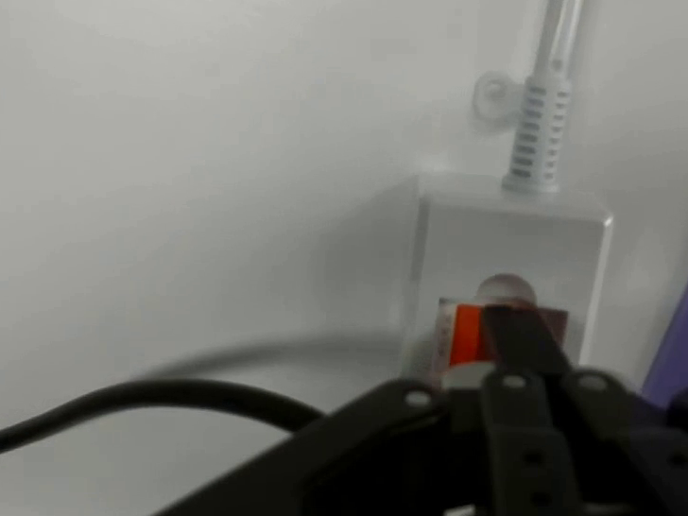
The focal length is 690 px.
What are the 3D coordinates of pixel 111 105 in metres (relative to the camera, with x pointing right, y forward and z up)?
(-0.067, 0.208, 0.044)

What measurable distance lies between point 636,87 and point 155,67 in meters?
0.14

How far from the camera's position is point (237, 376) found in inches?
8.97

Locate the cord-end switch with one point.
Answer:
(465, 337)

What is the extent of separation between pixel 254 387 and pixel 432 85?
0.362ft

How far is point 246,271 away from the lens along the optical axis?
0.22m

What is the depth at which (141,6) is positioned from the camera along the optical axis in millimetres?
200

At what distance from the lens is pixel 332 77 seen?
0.659ft

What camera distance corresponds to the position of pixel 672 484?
0.293 ft

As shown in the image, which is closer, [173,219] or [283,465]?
[283,465]

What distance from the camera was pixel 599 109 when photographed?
197 millimetres

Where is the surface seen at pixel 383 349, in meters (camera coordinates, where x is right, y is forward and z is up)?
(0.013, 0.221, -0.029)

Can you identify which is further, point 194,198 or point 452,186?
point 194,198

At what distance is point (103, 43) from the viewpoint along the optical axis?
0.20 metres

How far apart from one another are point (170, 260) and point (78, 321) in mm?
37

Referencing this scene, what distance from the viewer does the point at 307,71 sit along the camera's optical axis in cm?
20.1

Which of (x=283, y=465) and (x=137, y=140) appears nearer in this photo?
(x=283, y=465)

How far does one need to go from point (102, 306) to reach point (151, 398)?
1.33 inches
